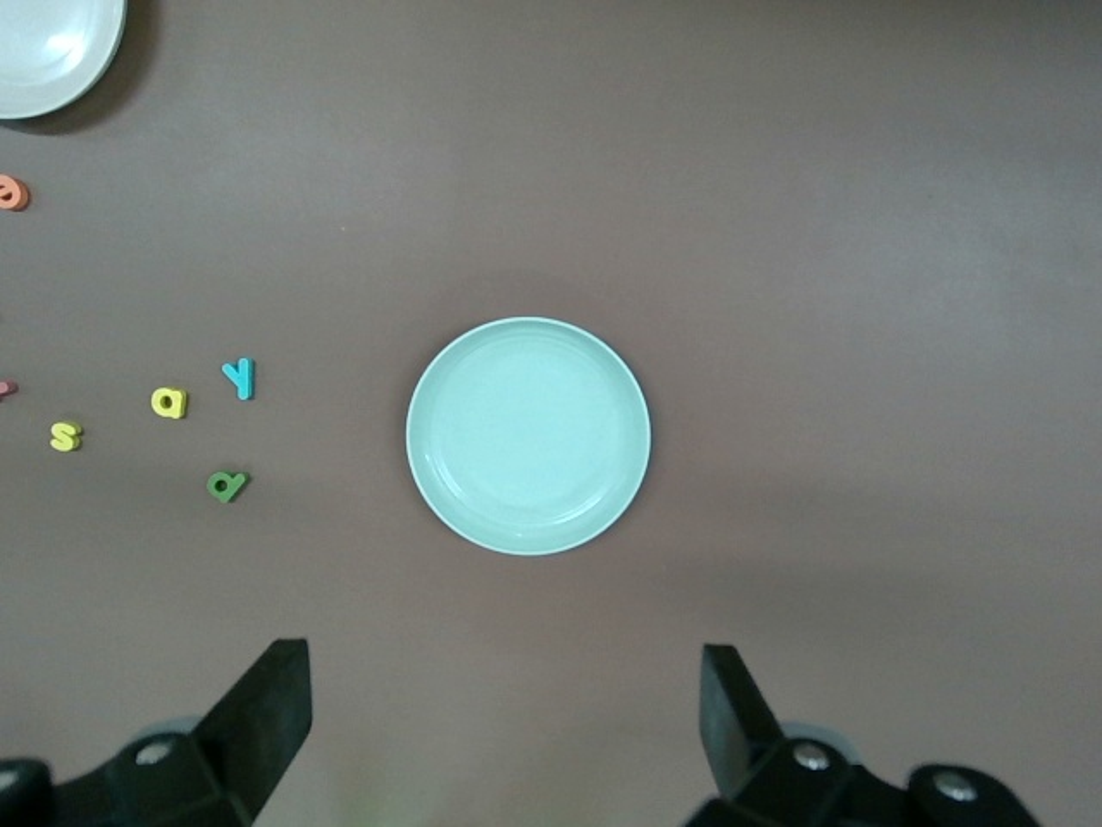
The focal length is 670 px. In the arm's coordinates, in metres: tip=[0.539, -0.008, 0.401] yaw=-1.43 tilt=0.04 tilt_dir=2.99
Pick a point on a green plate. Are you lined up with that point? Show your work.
Green plate: pixel (531, 435)
Going straight down, the gripper lands at: (543, 412)
Gap right in the picture: about -0.011 m
Gap up in the picture: about -0.020 m
Picture right, in the arm's axes = (cos(yaw), sin(yaw)) = (cos(-1.43), sin(-1.43)) = (0.140, -0.990)
Picture up, in the arm's axes = (-sin(yaw), cos(yaw)) = (0.990, 0.140)
Move = gap right * picture right + gap up * picture up = -0.011 * (0.140, -0.990) + (-0.020) * (0.990, 0.140) = (-0.021, 0.008) m
New position = tip + move = (0.539, -0.008) + (-0.021, 0.008) = (0.518, 0.000) m
Length of the move = sqrt((-0.021)^2 + 0.008^2) = 0.022 m
Lined up (within 0.02 m)? 0.022 >= 0.02, so no
